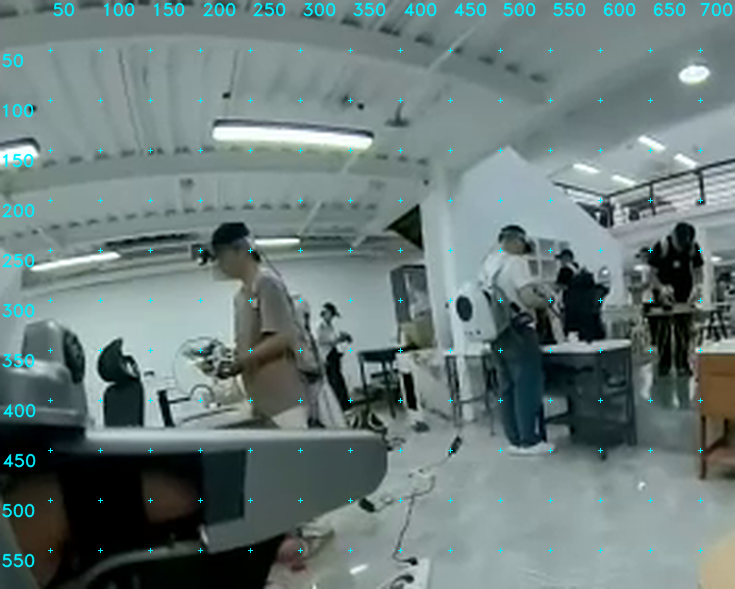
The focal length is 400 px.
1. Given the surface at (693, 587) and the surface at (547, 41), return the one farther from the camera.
The surface at (547, 41).
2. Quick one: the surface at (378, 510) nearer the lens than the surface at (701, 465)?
No.
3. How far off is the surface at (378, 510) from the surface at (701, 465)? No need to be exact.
1.9 m.
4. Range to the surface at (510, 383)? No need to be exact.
2.6 m.
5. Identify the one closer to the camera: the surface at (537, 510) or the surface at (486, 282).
The surface at (537, 510).
